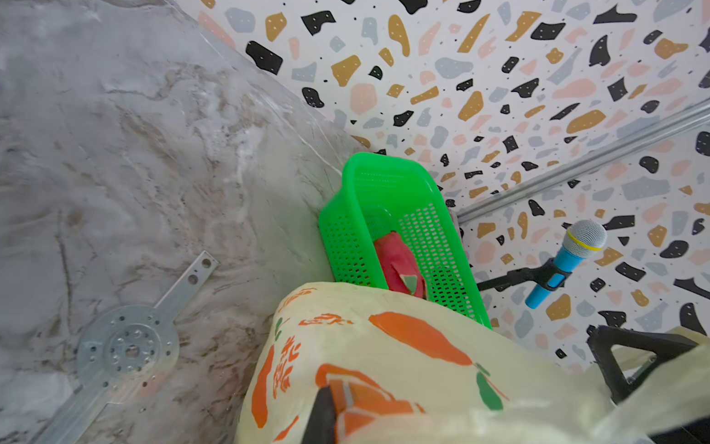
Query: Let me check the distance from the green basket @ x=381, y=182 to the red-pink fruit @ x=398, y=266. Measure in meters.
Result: Approximately 0.153 m.
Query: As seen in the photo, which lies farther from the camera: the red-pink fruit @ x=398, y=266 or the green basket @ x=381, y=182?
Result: The green basket, by depth.
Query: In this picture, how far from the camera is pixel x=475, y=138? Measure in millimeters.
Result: I'd estimate 670 mm.
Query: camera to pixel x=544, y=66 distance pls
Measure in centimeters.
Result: It's about 53.9 cm away.
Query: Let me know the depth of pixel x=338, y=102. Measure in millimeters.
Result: Depth: 560 mm.
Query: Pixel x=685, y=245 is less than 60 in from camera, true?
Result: yes
